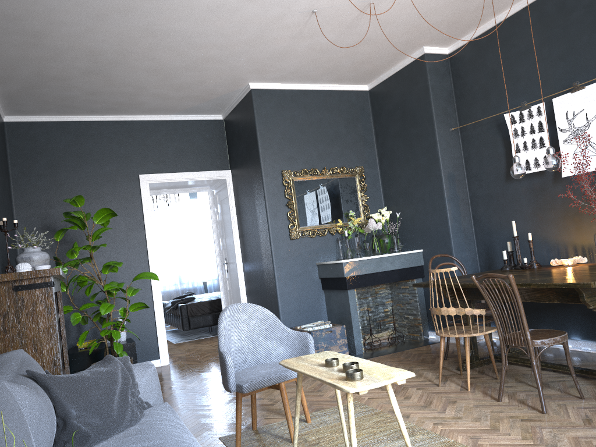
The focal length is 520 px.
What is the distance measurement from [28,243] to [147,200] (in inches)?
53.4

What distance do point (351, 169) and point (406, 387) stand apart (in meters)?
2.90

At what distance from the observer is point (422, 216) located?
218 inches

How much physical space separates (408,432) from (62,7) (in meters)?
3.60

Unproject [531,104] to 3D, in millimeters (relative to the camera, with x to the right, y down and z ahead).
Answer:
(2029, -1108, 4491)

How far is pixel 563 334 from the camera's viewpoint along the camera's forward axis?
3060mm

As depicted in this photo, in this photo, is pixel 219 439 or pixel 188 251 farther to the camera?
pixel 188 251

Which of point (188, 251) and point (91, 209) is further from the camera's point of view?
point (188, 251)

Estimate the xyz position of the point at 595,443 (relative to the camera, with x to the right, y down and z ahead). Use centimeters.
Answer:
(142, 101, 246)

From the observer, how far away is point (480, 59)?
4.97 m

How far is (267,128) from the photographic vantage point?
567 centimetres

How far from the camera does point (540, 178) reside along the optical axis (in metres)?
4.47

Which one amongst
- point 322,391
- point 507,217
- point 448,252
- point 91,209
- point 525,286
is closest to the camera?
point 525,286

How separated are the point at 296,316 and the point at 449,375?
6.52 ft

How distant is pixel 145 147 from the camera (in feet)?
20.5

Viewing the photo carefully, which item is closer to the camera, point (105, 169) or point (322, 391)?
point (322, 391)

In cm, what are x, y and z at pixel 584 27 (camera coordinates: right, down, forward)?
(221, -158, 398)

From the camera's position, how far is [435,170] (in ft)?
17.3

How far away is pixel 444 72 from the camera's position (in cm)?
532

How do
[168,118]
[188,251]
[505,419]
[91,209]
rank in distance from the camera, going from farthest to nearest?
[188,251] > [168,118] > [91,209] > [505,419]

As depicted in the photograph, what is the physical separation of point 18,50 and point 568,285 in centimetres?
436

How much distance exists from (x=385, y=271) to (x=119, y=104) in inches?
136

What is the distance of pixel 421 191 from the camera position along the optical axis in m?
5.51
